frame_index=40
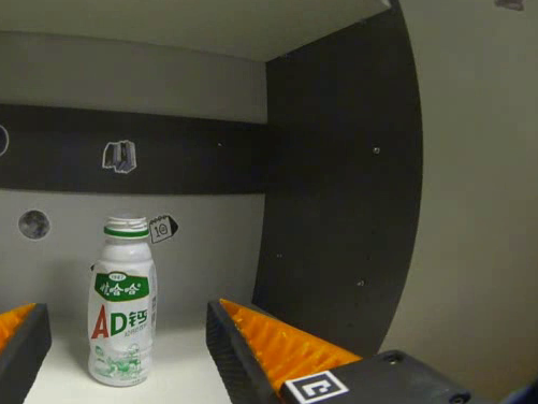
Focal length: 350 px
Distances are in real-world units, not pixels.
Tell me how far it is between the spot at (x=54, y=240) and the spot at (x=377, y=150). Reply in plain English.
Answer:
The direct distance between the spot at (x=54, y=240) and the spot at (x=377, y=150) works out to 40.2 centimeters.
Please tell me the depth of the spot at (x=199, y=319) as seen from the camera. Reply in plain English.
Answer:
The spot at (x=199, y=319) sits 48.6 centimeters from the camera.
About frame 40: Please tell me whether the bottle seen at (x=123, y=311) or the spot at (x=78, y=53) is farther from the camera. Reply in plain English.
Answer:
Comparing the spot at (x=78, y=53) and the bottle seen at (x=123, y=311), the more distant object is the spot at (x=78, y=53).
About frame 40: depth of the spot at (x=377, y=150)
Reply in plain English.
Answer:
The estimated depth of the spot at (x=377, y=150) from the camera is 36.2 centimeters.
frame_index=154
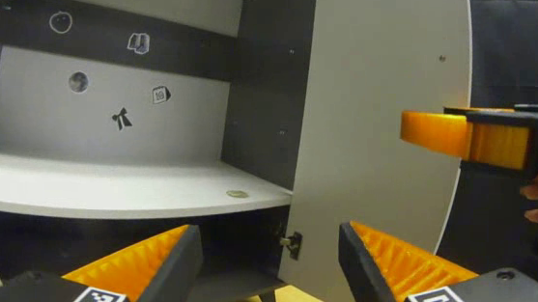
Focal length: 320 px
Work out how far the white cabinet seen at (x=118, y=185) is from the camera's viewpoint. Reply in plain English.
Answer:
The camera sees the white cabinet seen at (x=118, y=185) at a depth of 43.4 centimeters.
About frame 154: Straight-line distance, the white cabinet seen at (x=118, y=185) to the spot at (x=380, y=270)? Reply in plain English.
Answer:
The white cabinet seen at (x=118, y=185) and the spot at (x=380, y=270) are 42.1 centimeters apart.
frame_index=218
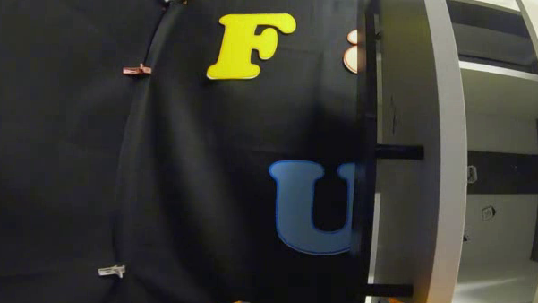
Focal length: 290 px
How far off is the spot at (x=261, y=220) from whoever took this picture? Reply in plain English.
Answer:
The spot at (x=261, y=220) is at a depth of 82.4 centimeters.
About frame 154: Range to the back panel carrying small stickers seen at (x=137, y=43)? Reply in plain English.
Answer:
Seen from the camera, the back panel carrying small stickers seen at (x=137, y=43) lies at a depth of 54.3 centimeters.
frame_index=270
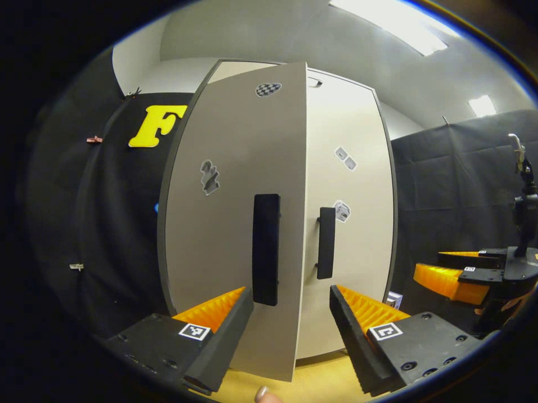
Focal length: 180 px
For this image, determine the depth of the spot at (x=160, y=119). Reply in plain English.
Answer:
In camera coordinates, the spot at (x=160, y=119) has a depth of 74.5 centimeters.
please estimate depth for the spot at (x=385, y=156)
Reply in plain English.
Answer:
Relative to the camera, the spot at (x=385, y=156) sits at a depth of 38.3 centimeters.
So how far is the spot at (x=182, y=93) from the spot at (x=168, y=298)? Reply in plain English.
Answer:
The direct distance between the spot at (x=182, y=93) and the spot at (x=168, y=298) works out to 112.9 centimeters.
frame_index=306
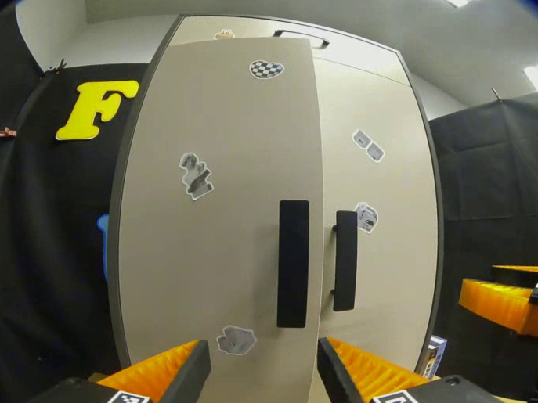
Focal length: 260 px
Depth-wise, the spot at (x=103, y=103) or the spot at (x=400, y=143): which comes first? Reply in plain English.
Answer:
Comparing the spot at (x=103, y=103) and the spot at (x=400, y=143), the smaller distance from the camera belongs to the spot at (x=400, y=143).
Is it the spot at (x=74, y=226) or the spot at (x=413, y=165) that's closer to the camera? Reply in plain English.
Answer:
Weighing the spot at (x=74, y=226) against the spot at (x=413, y=165) for camera distance, the nearer is the spot at (x=413, y=165).
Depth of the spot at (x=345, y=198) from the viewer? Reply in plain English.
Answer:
From the viewpoint of this photo, the spot at (x=345, y=198) is 37.6 centimeters away.
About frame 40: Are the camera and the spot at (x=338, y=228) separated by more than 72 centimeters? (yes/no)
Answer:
no
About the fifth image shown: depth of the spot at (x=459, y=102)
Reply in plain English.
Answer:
By my estimate, the spot at (x=459, y=102) is 206.7 centimeters from the camera.
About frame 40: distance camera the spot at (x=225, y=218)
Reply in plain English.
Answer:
The camera sees the spot at (x=225, y=218) at a depth of 50.3 centimeters.
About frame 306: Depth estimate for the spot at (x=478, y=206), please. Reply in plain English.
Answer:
By my estimate, the spot at (x=478, y=206) is 89.6 centimeters from the camera.
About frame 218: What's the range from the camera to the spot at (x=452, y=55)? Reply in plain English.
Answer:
Measured from the camera, the spot at (x=452, y=55) is 12.6 centimeters away.
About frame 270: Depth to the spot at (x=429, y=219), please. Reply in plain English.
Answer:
Relative to the camera, the spot at (x=429, y=219) sits at a depth of 81.3 centimeters.
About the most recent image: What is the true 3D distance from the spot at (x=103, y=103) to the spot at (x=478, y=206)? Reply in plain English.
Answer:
The segment joining the spot at (x=103, y=103) and the spot at (x=478, y=206) has a length of 169.2 centimeters.
